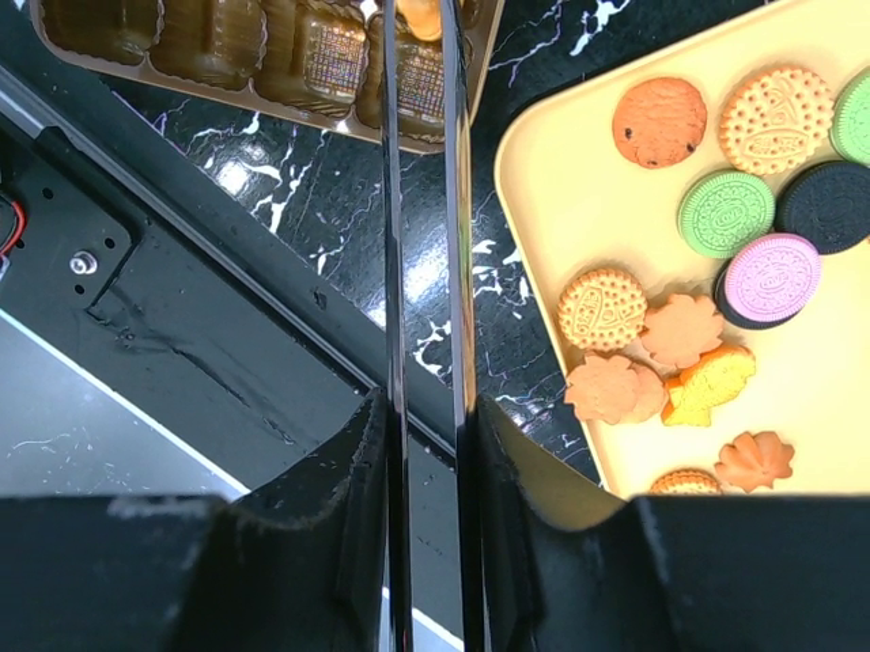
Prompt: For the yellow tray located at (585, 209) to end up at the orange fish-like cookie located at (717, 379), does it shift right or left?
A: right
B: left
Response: A

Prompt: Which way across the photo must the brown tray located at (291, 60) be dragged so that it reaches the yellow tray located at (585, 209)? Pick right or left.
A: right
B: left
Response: A

